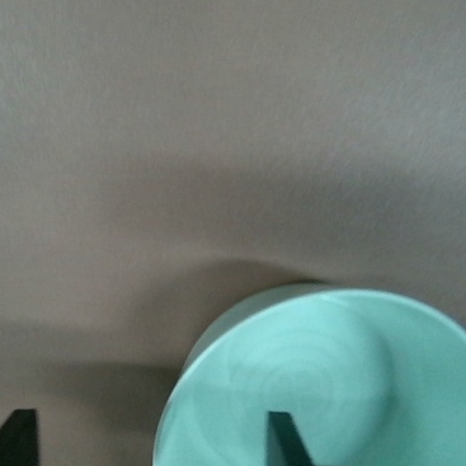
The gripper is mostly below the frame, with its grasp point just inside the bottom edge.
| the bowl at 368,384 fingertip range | 9.1 cm |
